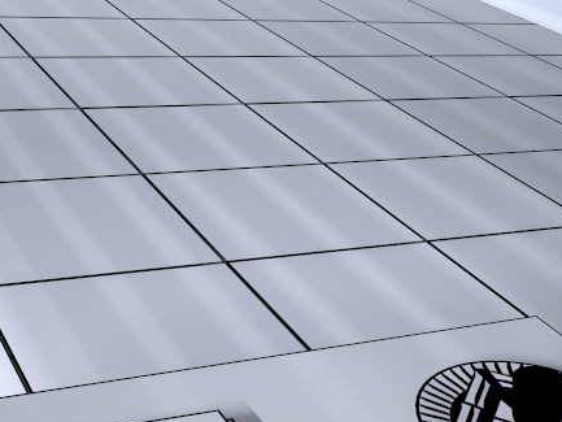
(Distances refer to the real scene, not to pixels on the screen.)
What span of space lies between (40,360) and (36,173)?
1027mm

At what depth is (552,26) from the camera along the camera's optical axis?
6.05m

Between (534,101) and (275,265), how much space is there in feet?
6.98

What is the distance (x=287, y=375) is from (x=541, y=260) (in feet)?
5.40

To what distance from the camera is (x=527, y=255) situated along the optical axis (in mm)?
3130

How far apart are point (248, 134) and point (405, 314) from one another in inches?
49.9

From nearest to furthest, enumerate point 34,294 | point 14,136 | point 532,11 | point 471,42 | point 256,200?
1. point 34,294
2. point 256,200
3. point 14,136
4. point 471,42
5. point 532,11

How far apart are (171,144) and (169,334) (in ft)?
4.01

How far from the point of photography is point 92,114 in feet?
12.5

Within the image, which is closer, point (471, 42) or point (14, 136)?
point (14, 136)

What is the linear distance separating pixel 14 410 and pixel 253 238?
1.58m

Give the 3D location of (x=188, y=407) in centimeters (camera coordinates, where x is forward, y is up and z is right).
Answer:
(152, -25, -12)

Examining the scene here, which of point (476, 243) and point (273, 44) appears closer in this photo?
point (476, 243)

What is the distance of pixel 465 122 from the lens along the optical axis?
4.24m

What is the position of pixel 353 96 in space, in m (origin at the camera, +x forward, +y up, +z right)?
(4.38, 0.44, 0.28)

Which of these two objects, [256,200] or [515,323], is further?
[256,200]

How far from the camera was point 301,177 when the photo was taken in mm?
3488

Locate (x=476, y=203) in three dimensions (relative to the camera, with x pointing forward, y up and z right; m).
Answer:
(3.46, 0.02, 0.60)

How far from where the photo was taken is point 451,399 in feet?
5.15

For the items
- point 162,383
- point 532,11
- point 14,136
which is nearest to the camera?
point 162,383

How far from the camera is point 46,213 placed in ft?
9.88

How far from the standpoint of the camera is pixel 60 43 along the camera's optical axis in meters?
4.57

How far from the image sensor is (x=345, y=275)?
2.87 metres
